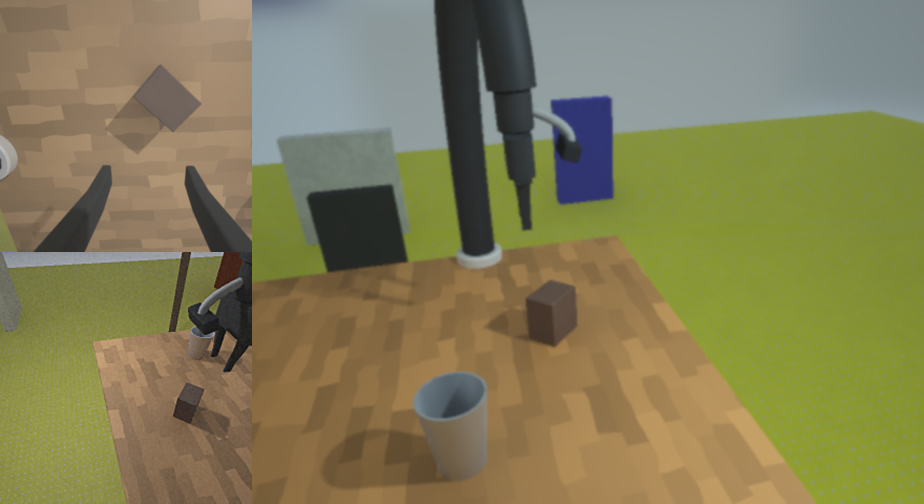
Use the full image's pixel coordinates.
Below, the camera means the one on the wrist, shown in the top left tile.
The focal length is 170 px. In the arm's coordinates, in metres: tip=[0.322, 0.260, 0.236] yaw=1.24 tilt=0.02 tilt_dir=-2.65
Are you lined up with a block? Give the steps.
Block: at (166, 98)
Going straight down, the gripper lands at: (150, 109)
Gap right in the picture ≈ 0.018 m
Gap up in the picture ≈ 0.030 m
Picture right, in the arm's axes = (cos(yaw), sin(yaw)) = (cos(1.24), sin(1.24)) = (0.325, 0.946)
Picture up, in the arm's axes = (-sin(yaw), cos(yaw)) = (-0.946, 0.325)
Move = gap right × picture right + gap up × picture up = 0.018 × (0.325, 0.946) + 0.030 × (-0.946, 0.325) = (-0.023, 0.027) m
Goal = tip + move = (0.322, 0.260) + (-0.023, 0.027) = (0.299, 0.287) m
Length of the move = √((-0.023)² + 0.027²) = 0.035 m
Lined up (within 0.02 m)? 0.035 ≥ 0.02, so no
